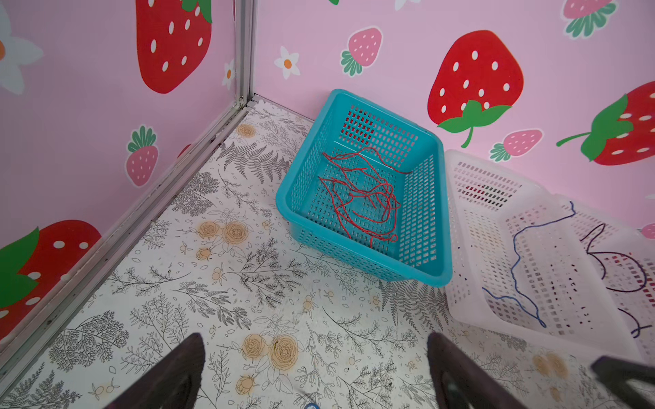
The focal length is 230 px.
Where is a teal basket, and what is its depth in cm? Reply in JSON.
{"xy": [353, 124], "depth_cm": 52.9}
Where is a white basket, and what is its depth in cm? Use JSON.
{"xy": [499, 203], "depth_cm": 55.4}
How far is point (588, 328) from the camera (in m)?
0.373
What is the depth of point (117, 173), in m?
0.330
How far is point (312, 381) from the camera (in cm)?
29.6
